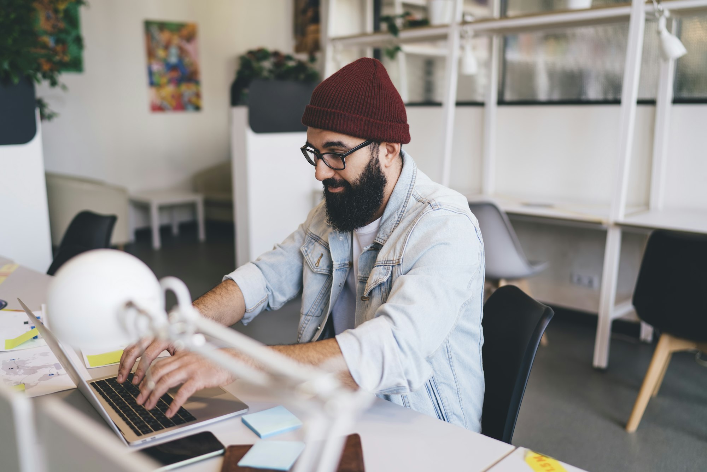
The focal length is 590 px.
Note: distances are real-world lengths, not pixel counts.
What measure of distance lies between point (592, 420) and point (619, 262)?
1.37 meters

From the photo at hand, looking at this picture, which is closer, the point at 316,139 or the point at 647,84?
the point at 316,139

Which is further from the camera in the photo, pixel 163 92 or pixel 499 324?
pixel 163 92

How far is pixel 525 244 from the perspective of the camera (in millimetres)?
3992

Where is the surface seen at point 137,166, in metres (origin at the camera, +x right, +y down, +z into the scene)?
(-2.37, -0.76, 6.43)

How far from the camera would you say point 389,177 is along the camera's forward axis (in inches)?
55.3

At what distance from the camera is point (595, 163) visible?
3561 mm

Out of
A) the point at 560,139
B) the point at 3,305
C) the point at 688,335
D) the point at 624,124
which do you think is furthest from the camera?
the point at 560,139

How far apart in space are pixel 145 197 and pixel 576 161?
13.9 feet

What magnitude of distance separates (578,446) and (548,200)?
185 cm

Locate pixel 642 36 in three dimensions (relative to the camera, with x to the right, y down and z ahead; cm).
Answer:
(138, -95, 280)

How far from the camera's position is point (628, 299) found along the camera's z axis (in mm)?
3289

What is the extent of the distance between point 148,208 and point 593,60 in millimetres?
4717

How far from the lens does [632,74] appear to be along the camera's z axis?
282cm

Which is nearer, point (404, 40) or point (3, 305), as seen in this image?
point (3, 305)

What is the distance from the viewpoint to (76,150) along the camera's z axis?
19.5 ft

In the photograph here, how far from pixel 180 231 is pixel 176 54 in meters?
1.96

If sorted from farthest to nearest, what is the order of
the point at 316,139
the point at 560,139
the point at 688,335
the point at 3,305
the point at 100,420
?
the point at 560,139 → the point at 688,335 → the point at 3,305 → the point at 316,139 → the point at 100,420

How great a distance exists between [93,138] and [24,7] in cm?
217

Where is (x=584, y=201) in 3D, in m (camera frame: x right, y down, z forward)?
(1.43, -0.21, 3.63)

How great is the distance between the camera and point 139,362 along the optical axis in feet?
3.92

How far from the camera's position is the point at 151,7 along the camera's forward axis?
622 centimetres

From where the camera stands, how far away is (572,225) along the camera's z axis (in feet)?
10.9
